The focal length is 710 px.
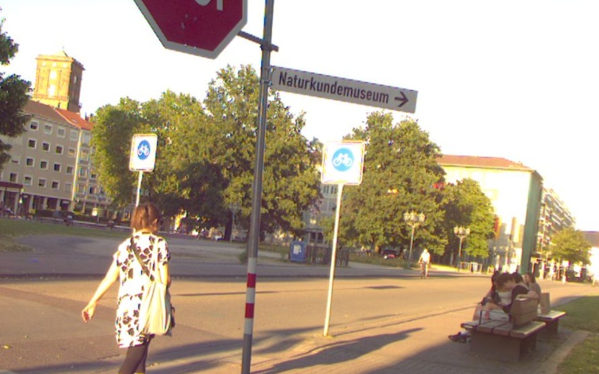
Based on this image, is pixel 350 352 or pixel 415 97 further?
pixel 350 352

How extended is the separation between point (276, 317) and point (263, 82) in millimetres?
9489

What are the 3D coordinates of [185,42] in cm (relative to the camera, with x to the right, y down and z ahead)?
(-65, -78, 401)

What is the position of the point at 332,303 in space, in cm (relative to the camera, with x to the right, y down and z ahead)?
(79, 285, 1794)

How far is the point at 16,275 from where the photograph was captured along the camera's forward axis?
15.0m

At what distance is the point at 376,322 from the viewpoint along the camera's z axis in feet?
47.6

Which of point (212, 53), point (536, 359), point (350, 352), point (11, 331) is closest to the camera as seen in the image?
point (212, 53)

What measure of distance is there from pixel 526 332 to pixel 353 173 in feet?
11.1

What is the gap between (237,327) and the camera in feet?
37.8

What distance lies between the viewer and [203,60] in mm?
4160

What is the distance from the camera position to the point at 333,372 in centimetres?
811

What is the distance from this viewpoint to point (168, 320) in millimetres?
5393

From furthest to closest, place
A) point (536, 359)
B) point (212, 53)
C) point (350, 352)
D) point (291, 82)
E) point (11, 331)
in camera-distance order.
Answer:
point (536, 359) → point (350, 352) → point (11, 331) → point (291, 82) → point (212, 53)

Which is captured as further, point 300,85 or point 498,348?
point 498,348

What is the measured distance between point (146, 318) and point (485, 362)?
6230mm

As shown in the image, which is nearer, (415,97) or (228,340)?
(415,97)

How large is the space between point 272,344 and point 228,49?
6.78 metres

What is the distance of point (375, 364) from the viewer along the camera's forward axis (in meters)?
9.15

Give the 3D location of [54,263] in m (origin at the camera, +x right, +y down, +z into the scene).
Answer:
(-6.77, 2.02, 18.94)

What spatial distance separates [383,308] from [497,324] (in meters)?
7.86

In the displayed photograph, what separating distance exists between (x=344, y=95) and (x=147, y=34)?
144cm

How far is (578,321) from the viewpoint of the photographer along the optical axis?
746 inches

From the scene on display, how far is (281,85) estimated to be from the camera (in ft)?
15.5
